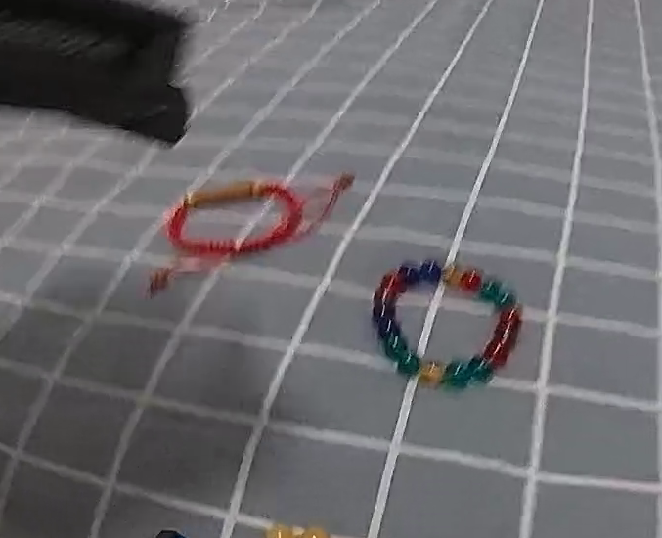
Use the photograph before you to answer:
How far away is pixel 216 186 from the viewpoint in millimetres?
328

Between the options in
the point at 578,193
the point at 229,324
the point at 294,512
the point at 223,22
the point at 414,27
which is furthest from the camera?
the point at 223,22

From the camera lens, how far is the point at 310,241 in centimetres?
28.5

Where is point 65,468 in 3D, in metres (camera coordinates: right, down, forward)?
(-0.106, 0.071, 0.210)

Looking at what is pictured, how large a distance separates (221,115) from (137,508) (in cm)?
26.6

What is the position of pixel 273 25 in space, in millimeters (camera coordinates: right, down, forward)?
(-58, -216, 506)

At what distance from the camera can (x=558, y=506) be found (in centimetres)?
18.1

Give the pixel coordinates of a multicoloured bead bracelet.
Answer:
(446, 327)

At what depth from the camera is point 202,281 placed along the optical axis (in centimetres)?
27.1

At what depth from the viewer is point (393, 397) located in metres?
0.219

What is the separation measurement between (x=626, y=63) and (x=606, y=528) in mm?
403

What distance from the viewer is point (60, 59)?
107 millimetres

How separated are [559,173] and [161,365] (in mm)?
230

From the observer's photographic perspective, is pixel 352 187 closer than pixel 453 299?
No

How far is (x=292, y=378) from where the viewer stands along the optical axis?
229 millimetres

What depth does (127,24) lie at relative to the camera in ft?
0.366

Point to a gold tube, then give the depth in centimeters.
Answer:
(223, 196), 31.6 centimeters

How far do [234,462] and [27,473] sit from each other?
8.9 centimetres

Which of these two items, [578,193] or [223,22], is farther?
[223,22]
